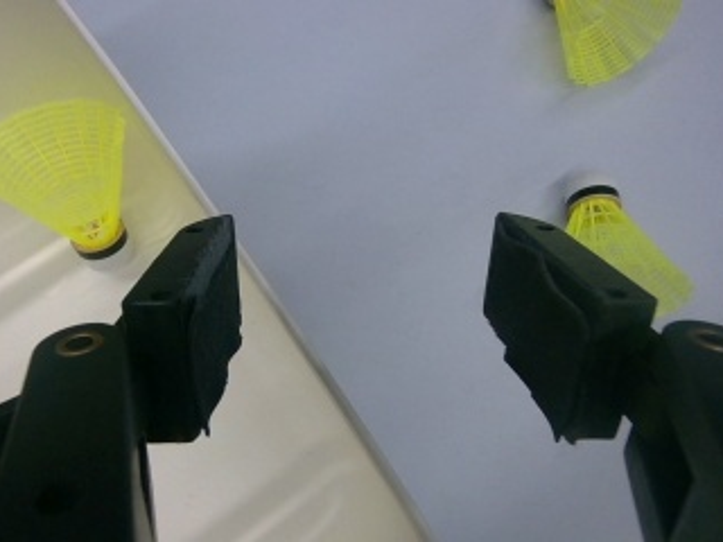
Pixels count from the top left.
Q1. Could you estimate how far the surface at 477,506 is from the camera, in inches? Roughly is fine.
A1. 10 in, roughly.

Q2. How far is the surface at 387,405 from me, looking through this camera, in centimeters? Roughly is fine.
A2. It's 26 cm away.

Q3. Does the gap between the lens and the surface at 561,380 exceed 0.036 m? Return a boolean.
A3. True

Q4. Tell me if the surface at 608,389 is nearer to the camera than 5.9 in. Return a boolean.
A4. True

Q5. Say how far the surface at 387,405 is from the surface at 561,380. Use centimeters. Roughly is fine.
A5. About 18 cm apart.

